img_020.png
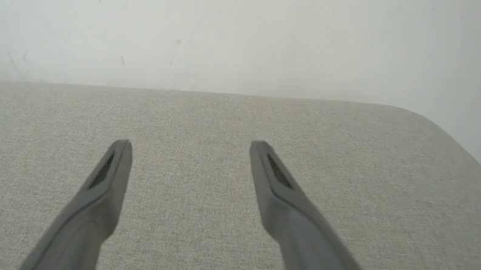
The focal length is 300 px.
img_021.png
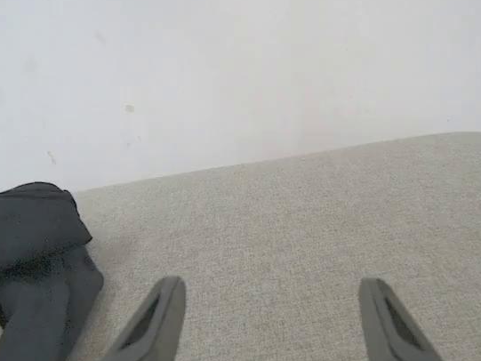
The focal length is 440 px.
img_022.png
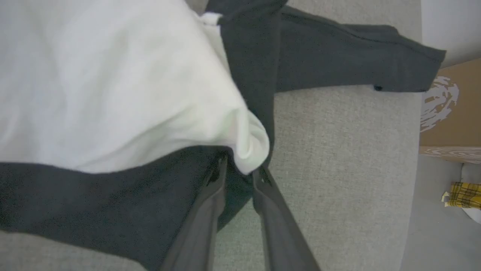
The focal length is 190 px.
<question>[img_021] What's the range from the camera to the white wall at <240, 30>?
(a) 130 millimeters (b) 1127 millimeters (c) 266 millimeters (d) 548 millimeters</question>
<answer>(d)</answer>
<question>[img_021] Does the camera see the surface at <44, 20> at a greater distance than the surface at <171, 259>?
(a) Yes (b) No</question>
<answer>(a)</answer>
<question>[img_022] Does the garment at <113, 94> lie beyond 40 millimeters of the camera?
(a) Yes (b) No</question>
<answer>(a)</answer>
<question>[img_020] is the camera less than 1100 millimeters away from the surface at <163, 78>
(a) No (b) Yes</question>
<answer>(b)</answer>
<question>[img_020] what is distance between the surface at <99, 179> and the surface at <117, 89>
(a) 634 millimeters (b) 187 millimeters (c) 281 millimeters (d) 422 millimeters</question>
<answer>(d)</answer>
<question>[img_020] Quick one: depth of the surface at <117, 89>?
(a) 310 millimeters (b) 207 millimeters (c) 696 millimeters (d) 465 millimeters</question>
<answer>(d)</answer>
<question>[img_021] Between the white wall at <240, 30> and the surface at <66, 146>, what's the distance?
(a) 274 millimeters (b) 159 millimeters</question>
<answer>(a)</answer>
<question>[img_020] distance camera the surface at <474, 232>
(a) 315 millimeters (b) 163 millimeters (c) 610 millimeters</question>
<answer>(a)</answer>
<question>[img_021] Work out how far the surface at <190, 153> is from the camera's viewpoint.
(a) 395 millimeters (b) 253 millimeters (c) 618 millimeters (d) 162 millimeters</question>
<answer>(c)</answer>
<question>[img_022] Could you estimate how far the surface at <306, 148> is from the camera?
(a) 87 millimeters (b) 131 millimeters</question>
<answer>(b)</answer>
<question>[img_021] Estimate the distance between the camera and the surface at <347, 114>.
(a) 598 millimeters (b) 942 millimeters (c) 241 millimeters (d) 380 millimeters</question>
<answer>(a)</answer>
